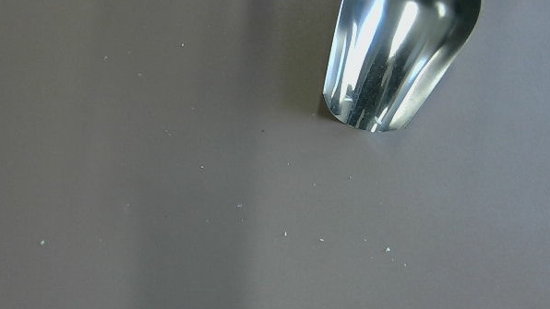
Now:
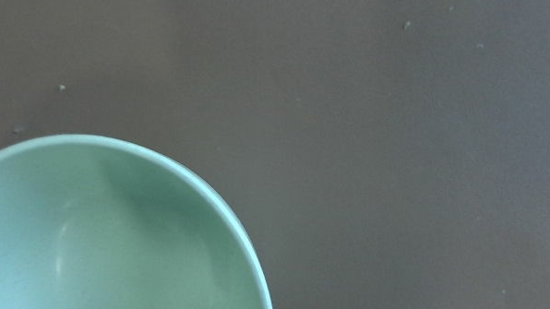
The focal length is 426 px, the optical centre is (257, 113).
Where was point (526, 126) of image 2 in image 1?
[155, 110]
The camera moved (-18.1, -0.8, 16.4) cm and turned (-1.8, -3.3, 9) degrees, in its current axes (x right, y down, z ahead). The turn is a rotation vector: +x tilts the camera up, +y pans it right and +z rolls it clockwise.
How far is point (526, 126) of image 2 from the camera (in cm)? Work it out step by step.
Match in image 1: (155, 110)
Lens distortion: small
With the camera's turn undone = (155, 110) rotated by (1.8, 3.3, -9) degrees = (180, 111)
Parallax in x = 180 - 526 = -346 px
Pixels from centre = 180 - 257 = -77 px
Depth = (focal length * move right - pixels from centre * move ahead) / parallax = (426 * (-18.1) - (-77) * 16.4) / (-346) = (-7710.6 - (-1262.8)) / (-346) = -6447.8 / (-346) = 18.6 cm
